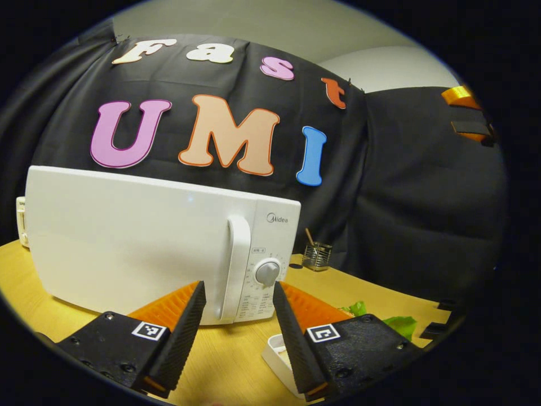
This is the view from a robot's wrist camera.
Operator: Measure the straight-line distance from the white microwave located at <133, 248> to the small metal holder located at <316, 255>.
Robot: 557 mm or so.
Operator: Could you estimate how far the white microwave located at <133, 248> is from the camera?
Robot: The white microwave located at <133, 248> sits about 155 mm away.
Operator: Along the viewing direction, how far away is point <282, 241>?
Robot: Close to 252 mm.
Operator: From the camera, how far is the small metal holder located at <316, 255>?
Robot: Estimated at 588 mm.
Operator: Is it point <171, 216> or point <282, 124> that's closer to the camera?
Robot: The closer one is point <171, 216>.
